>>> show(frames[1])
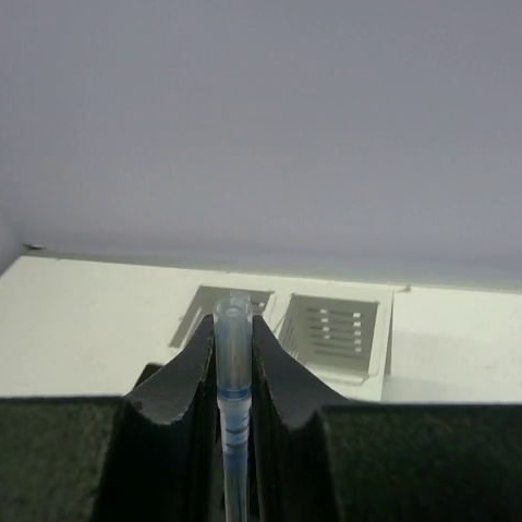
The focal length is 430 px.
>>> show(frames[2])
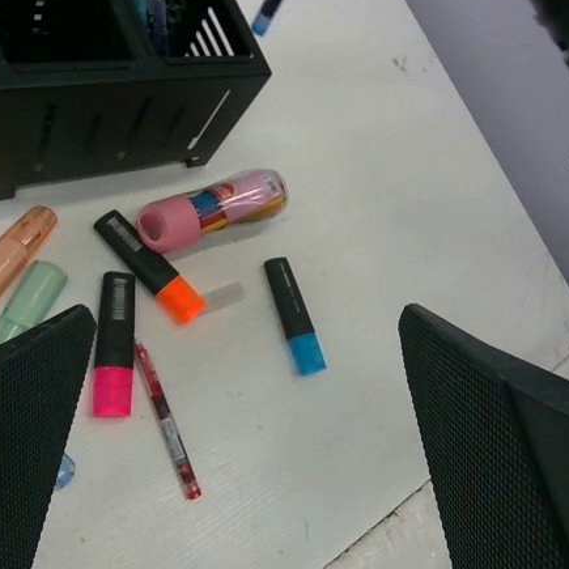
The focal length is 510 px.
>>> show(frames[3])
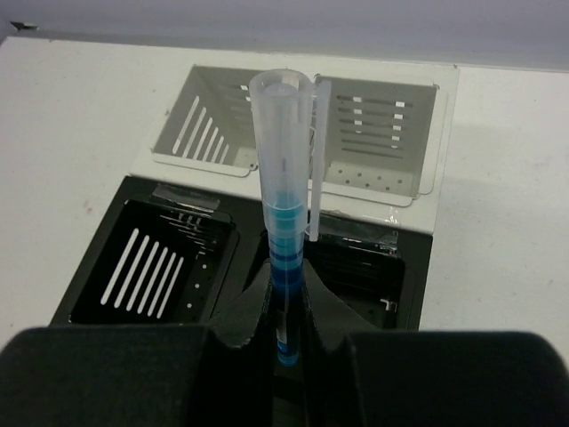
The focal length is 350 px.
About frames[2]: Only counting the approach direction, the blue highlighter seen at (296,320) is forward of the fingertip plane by 7 in.
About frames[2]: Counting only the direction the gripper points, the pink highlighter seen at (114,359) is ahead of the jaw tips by 4 in.
